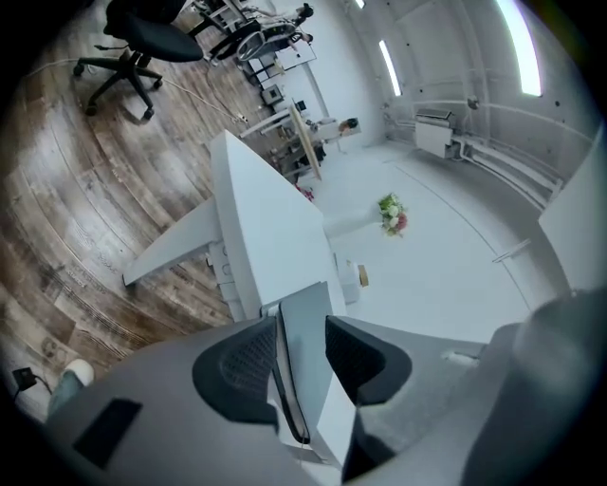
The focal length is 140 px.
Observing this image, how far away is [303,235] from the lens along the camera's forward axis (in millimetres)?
281

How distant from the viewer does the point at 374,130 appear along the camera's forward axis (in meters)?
3.543

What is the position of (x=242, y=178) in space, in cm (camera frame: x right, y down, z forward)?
(-6.0, -6.6, 12.8)

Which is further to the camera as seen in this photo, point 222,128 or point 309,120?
point 309,120

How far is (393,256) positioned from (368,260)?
227 millimetres

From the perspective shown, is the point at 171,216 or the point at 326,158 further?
the point at 326,158

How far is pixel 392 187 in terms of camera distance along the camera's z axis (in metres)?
1.907

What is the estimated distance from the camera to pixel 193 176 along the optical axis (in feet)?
2.835

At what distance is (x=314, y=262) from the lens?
1.015 feet

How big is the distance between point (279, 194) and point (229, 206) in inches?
4.37

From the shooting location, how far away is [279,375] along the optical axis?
0.114m

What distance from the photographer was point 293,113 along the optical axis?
4.354ft

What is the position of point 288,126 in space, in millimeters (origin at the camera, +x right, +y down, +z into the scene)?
(-442, -3769, 3751)

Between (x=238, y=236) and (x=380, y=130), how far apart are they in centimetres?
560.4

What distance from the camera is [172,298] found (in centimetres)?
57.8

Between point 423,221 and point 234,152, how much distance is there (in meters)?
1.791

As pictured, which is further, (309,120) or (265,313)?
(309,120)

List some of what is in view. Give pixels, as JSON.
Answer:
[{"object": "notebook", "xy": [307, 318]}]
